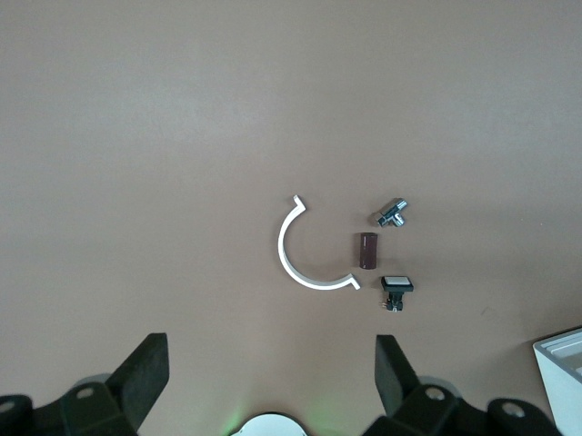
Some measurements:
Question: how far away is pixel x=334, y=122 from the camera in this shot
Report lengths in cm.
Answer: About 59.8 centimetres

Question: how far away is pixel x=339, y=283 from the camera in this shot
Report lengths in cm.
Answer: About 63.5 centimetres

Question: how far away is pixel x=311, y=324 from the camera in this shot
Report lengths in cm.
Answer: About 67.1 centimetres

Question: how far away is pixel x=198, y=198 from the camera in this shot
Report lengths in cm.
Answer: About 63.0 centimetres

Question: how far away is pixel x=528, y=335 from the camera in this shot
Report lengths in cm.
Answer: About 66.3 centimetres

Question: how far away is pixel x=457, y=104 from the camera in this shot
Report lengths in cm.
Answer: About 58.7 centimetres

